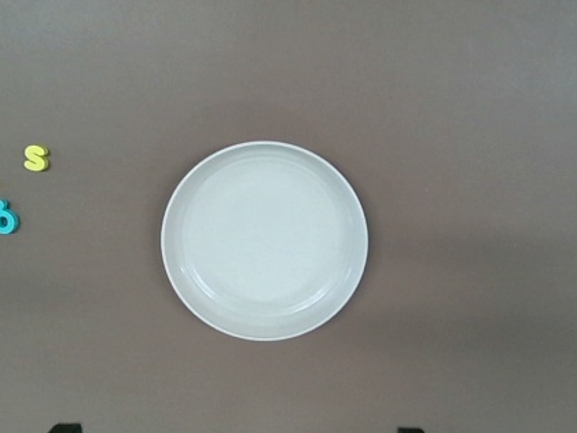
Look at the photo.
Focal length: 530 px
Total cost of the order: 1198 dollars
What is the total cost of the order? 1198 dollars
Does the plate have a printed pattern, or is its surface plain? The plate's surface is plain, with no printed pattern.
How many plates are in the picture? One plate
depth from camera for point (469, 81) 19.8 in
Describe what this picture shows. A round, pale plate sits on a brownish-grey surface, with a yellow and a blue character-shaped piece at the left.
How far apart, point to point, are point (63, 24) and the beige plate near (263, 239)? 10.7 in
